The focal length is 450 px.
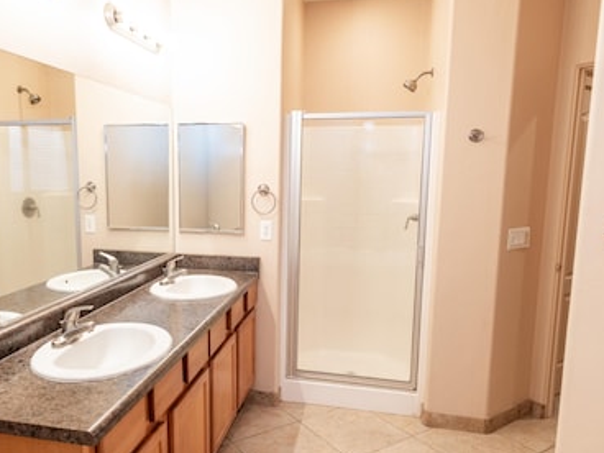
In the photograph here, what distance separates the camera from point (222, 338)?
2198mm

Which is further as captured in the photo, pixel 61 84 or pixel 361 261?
pixel 361 261

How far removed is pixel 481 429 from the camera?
277cm

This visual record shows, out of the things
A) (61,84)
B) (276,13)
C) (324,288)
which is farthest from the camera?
(324,288)

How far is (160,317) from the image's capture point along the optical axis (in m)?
1.87

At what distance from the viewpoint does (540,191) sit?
9.30ft

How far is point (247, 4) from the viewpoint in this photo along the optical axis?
2.66 metres

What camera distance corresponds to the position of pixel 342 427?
2.74m

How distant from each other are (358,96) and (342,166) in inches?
31.6

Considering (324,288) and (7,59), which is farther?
(324,288)

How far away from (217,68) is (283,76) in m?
0.41

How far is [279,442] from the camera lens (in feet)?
8.27

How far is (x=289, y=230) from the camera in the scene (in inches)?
115

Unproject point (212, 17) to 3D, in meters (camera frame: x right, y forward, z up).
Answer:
(-0.56, 2.70, 1.28)

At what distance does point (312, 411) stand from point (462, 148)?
1.85 meters

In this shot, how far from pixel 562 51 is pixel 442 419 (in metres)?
2.26

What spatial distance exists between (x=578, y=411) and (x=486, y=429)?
1.63 meters

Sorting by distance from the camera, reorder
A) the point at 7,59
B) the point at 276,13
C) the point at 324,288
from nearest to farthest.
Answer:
the point at 7,59, the point at 276,13, the point at 324,288

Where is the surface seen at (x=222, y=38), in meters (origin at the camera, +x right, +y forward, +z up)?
(-0.50, 2.70, 1.14)

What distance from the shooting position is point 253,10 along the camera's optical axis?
266 centimetres

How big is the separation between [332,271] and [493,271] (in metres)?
1.04

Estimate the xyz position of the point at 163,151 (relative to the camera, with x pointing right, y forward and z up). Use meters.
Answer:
(-0.88, 2.72, 0.47)
